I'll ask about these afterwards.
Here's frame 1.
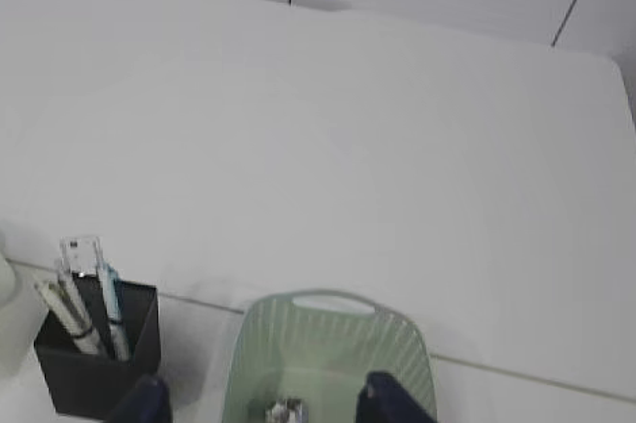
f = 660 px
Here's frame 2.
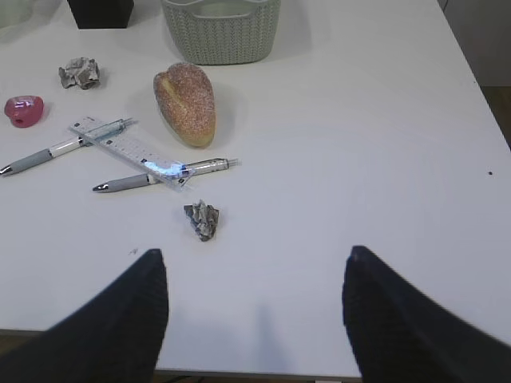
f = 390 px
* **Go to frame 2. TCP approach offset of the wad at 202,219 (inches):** 8.3
